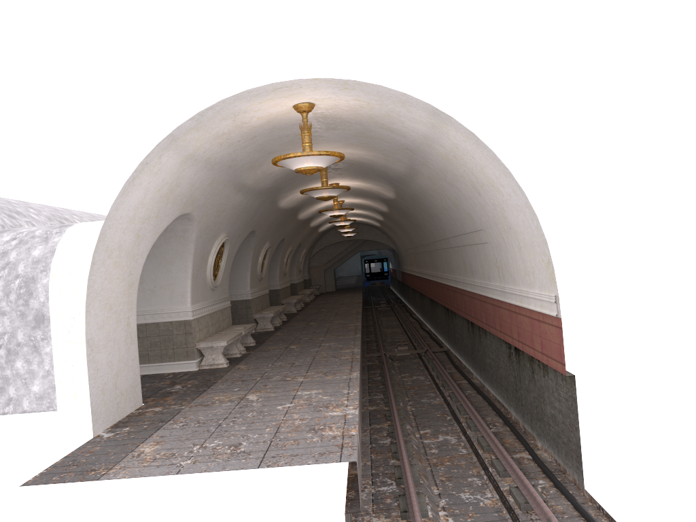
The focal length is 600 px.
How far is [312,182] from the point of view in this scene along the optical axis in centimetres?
1566

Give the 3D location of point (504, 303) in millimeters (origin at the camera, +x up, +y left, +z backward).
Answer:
(-693, -2555, -9830)

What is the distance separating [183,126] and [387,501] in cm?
506

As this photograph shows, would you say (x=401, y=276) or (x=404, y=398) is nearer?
(x=404, y=398)

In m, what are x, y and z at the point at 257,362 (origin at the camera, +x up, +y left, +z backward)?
(-1.99, 1.78, -11.81)

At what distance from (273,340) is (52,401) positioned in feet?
22.1

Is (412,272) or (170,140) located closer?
(170,140)

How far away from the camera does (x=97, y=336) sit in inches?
294

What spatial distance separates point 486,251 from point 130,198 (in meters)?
6.00

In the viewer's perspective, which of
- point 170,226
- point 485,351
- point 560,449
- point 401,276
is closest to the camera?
point 560,449

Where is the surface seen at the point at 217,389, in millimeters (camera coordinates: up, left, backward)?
(-2011, 2032, -9411)

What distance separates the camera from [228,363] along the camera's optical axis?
460 inches

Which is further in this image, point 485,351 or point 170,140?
point 485,351

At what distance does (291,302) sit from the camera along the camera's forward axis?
929 inches

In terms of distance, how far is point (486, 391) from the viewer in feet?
39.8

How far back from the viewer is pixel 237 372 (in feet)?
35.7

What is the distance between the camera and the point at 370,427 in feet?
33.8

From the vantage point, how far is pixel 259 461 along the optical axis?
5754mm

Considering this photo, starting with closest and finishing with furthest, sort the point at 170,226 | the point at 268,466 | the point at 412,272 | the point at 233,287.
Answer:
the point at 268,466 < the point at 170,226 < the point at 233,287 < the point at 412,272

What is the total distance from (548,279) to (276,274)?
55.8 ft

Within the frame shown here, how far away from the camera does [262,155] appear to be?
34.8ft

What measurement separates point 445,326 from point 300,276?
14110 millimetres

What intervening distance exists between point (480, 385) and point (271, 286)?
12.3 meters
